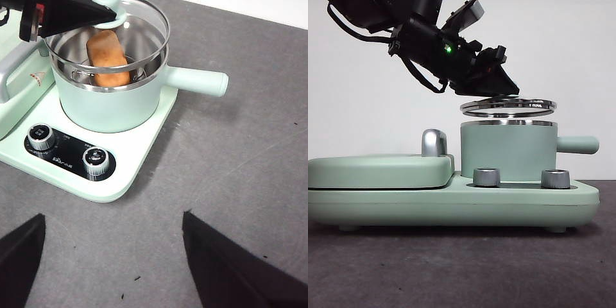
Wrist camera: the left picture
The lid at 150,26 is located 0.34 meters from the end effector's fingertips.
